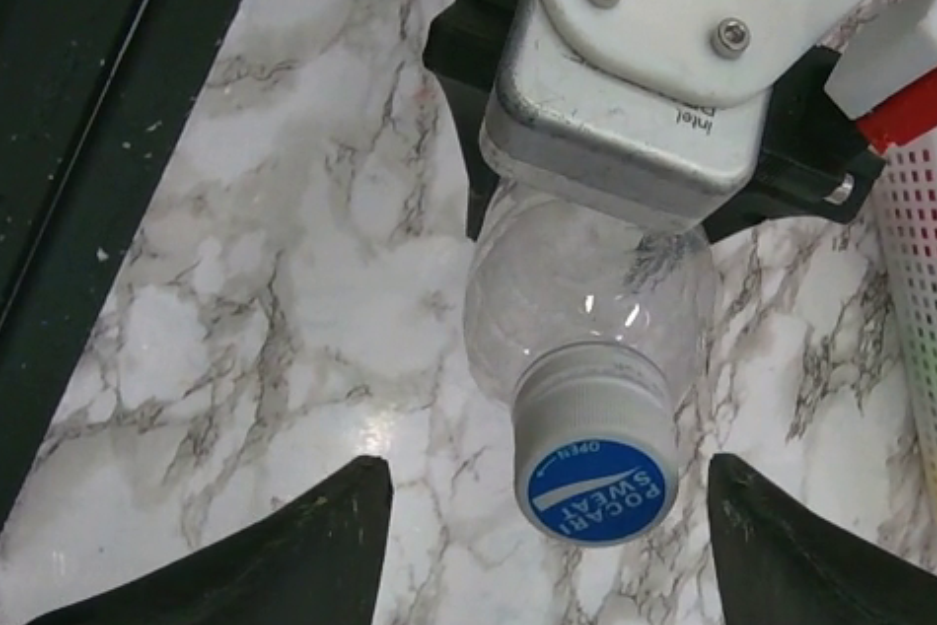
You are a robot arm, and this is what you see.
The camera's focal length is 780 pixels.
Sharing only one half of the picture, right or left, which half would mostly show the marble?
left
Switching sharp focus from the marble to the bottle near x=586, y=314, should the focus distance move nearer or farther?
nearer
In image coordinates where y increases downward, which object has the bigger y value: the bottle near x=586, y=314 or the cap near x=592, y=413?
the cap
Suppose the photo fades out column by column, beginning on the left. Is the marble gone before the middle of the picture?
yes
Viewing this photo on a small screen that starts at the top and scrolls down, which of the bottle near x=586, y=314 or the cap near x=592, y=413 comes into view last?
the cap
